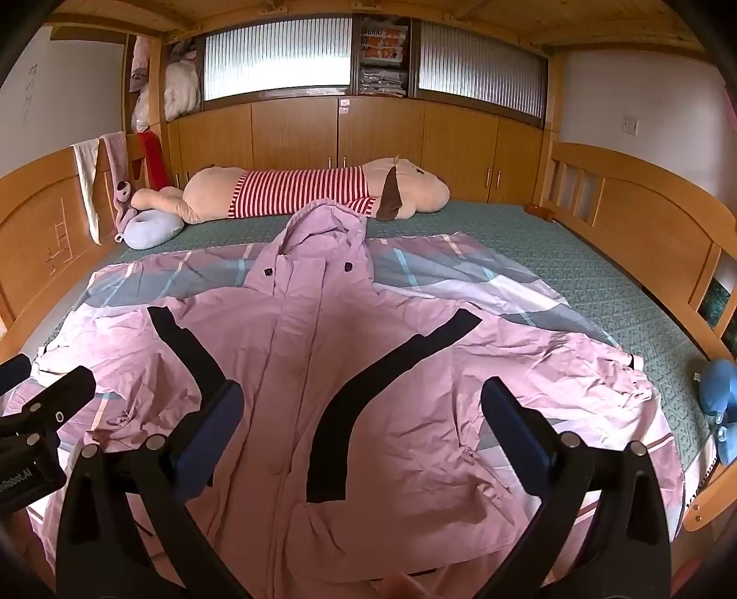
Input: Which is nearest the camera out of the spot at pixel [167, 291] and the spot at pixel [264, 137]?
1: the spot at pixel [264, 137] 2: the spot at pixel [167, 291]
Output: 2: the spot at pixel [167, 291]
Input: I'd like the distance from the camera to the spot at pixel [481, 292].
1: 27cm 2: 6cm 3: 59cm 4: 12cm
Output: 3: 59cm
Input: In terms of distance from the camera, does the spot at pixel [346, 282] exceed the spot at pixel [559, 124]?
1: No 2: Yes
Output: 1: No
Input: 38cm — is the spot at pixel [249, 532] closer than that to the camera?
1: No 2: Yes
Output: 2: Yes
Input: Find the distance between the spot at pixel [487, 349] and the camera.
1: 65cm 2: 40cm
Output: 2: 40cm
